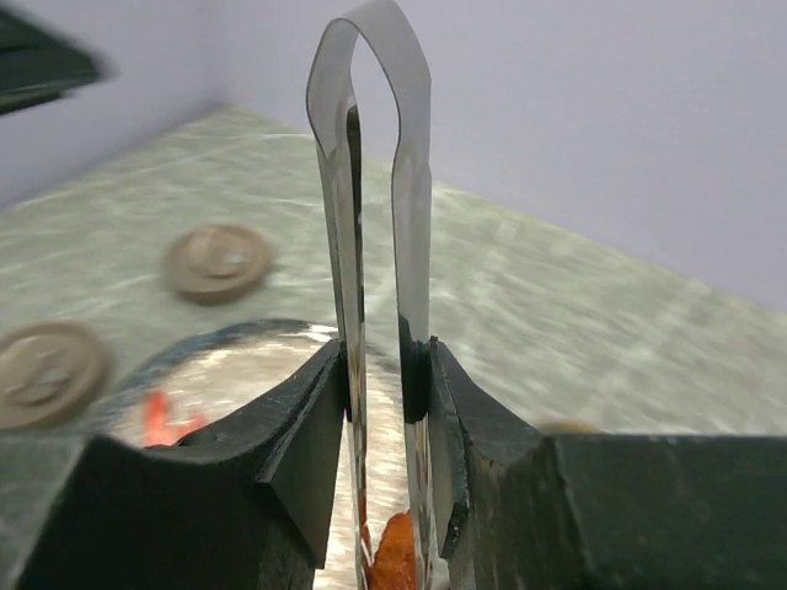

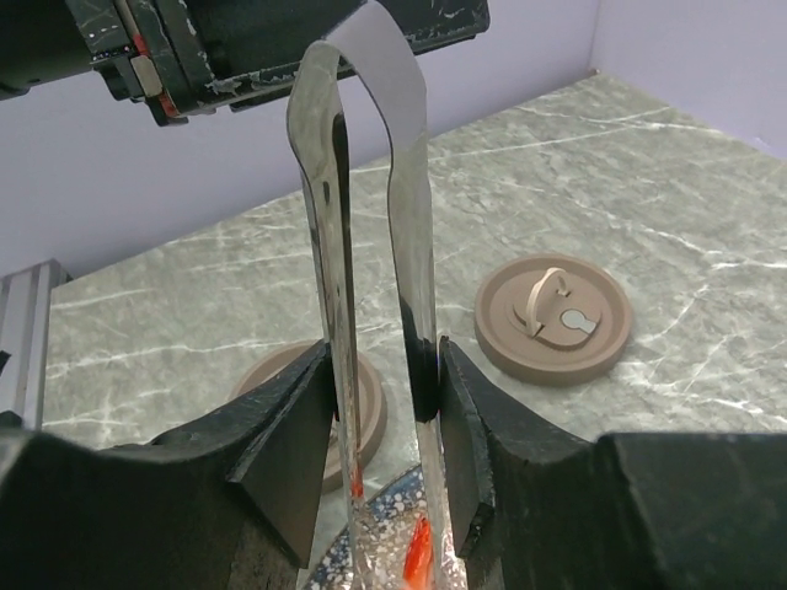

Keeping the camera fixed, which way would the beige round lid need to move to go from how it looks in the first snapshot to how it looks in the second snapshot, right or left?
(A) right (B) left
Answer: A
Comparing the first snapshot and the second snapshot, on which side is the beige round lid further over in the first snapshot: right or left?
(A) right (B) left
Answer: B
